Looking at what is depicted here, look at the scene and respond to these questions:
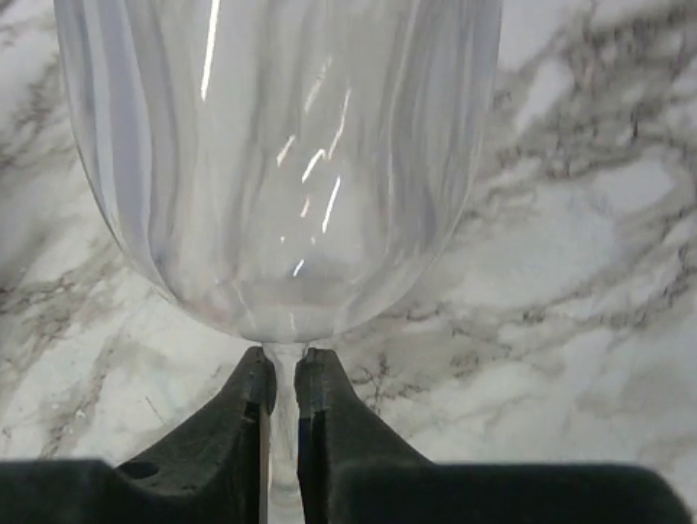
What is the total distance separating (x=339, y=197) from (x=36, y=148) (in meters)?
0.34

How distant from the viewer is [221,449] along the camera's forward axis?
8.0cm

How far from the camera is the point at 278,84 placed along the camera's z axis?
12.1 centimetres

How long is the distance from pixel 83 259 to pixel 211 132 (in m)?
0.27

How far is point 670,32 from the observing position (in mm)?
279

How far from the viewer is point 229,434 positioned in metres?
0.09

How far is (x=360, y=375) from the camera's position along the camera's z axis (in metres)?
0.28

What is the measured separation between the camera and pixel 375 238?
0.437 ft

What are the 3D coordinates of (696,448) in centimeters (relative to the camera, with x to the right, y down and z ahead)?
(14.3, 7.7, 23.7)

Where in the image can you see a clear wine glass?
(287,129)

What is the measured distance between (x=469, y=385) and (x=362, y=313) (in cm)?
15.0

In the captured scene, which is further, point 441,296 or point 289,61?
point 441,296

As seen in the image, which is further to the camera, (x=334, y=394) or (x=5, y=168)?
(x=5, y=168)

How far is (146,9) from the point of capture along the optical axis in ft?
0.37

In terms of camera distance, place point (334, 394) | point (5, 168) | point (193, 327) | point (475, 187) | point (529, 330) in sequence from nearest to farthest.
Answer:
point (334, 394)
point (529, 330)
point (475, 187)
point (193, 327)
point (5, 168)

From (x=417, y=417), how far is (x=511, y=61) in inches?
7.28

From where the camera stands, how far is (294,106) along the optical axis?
0.403 feet

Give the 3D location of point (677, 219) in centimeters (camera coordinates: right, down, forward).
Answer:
(14.5, -1.9, 25.9)
